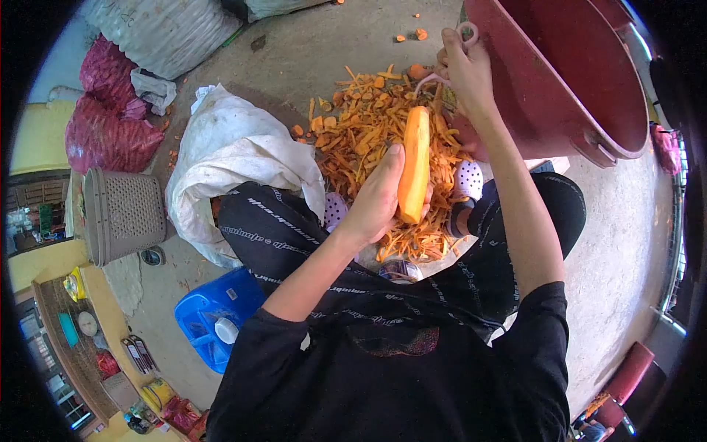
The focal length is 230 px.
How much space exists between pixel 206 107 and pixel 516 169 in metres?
0.936

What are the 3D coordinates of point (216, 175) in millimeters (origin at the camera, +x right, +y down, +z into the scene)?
(-303, -102, 421)

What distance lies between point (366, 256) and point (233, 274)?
416 mm

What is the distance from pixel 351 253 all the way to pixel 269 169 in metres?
0.321

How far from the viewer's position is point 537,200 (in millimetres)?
195

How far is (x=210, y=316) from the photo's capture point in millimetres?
468

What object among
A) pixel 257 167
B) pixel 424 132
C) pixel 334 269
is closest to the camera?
pixel 424 132

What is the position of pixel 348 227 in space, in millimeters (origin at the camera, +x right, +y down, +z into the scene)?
(-8, 6, 259)

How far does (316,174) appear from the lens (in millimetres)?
581

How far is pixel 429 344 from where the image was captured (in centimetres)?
25.6

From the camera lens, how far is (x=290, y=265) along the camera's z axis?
1.101 feet

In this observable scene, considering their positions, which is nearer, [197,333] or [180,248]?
[197,333]

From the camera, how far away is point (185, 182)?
1.217 ft

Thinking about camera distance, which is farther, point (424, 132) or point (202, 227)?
point (202, 227)

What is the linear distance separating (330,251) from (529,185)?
25.0 cm

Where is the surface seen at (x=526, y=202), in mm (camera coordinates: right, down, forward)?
(191, -22, 198)

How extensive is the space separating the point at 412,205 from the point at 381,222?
39 millimetres

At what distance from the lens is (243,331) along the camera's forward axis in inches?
11.36

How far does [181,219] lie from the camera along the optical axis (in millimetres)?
395

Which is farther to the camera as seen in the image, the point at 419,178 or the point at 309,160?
the point at 309,160

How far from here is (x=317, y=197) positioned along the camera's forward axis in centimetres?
61.7

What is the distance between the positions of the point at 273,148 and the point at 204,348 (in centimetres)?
61.2

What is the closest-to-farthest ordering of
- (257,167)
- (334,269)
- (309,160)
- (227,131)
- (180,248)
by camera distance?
(334,269)
(257,167)
(309,160)
(227,131)
(180,248)
